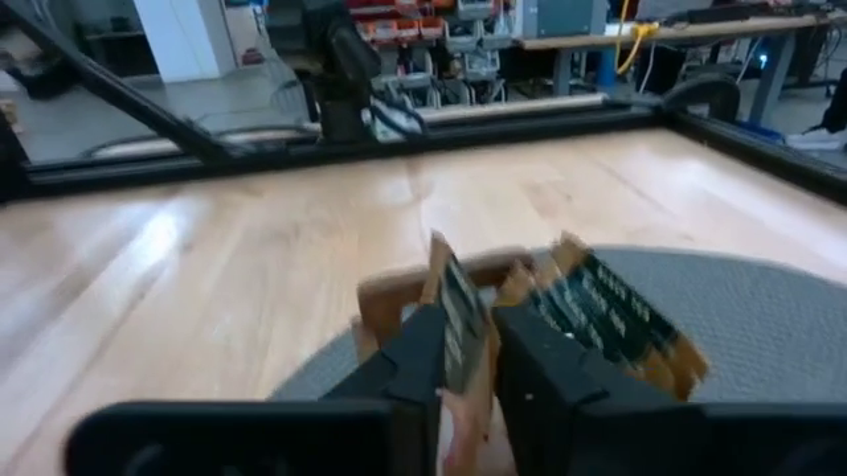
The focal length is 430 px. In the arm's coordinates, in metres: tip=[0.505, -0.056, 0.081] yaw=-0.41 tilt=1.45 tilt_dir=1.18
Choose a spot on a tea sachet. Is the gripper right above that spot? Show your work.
Tea sachet: pixel (461, 298)
Going straight down, the gripper lands at: (469, 359)
Error right in the image ≈ 0.000 m
Error up in the image ≈ 0.018 m
Image right, in the arm's axes = (cos(yaw), sin(yaw)) = (cos(-0.41), sin(-0.41)) = (0.917, -0.399)
Image up, in the arm's axes = (-sin(yaw), cos(yaw)) = (0.399, 0.917)
Move = error right × image right + error up × image up = 0.000 × (0.917, -0.399) + 0.018 × (0.399, 0.917) = (0.007, 0.017) m
Target = tip + move = (0.505, -0.056) + (0.007, 0.017) = (0.512, -0.039) m
Distance to move = √(0.007² + 0.017²) = 0.018 m
Lined up (within 0.02 m)? 0.018 < 0.02, so yes
